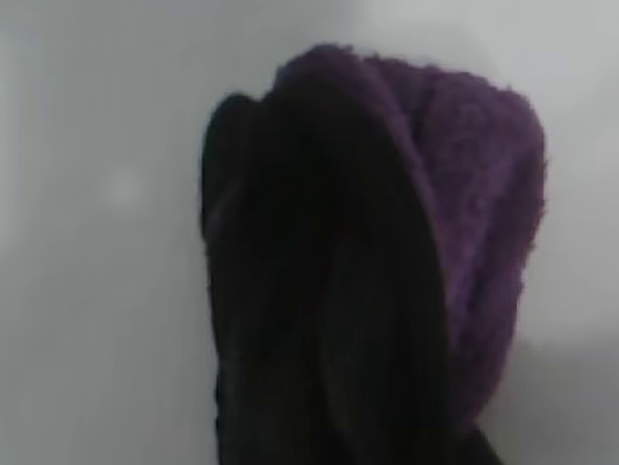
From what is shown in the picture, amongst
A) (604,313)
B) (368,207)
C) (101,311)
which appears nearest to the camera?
(368,207)

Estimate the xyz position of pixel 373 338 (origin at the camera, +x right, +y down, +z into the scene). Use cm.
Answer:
(0.8, 1.3, 10.1)

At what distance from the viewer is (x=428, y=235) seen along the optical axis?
0.098 metres

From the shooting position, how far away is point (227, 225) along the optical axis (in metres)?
0.111

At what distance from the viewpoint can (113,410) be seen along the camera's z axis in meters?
0.151

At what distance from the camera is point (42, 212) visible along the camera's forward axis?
15.6 cm

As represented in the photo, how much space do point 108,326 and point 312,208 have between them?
61mm

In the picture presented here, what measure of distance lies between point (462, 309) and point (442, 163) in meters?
0.018

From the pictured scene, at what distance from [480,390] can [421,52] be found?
5.8 cm

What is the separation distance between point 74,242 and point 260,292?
0.182 ft

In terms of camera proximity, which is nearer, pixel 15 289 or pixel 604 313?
pixel 604 313

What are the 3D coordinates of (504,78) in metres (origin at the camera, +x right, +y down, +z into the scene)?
(0.031, -0.024, 0.135)

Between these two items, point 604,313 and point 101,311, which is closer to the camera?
point 604,313

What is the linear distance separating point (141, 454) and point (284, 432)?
0.048m

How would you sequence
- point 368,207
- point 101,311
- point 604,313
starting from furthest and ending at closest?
point 101,311, point 604,313, point 368,207

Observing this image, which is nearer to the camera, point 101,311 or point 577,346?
point 577,346

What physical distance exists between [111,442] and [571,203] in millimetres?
88

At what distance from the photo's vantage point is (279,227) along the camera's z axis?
0.355 ft

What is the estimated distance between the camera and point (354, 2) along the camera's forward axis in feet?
0.467

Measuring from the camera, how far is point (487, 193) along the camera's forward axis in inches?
4.17

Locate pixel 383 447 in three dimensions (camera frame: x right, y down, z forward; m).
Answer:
(0.009, 0.026, 0.102)

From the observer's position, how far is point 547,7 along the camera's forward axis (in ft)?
0.440

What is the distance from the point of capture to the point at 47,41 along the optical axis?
157mm
